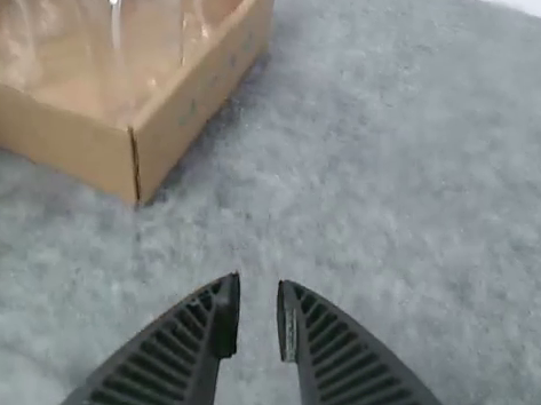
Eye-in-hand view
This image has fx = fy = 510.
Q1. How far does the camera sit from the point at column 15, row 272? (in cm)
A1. 22.4 centimeters.

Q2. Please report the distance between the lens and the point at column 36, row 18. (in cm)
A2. 31.6 centimeters.

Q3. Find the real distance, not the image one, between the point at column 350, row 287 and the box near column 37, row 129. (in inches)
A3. 6.3 inches.

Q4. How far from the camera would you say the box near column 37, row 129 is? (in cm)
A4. 23.6 centimeters.

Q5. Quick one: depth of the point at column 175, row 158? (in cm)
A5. 26.8 centimeters.

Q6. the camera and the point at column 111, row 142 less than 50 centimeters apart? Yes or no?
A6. Yes.

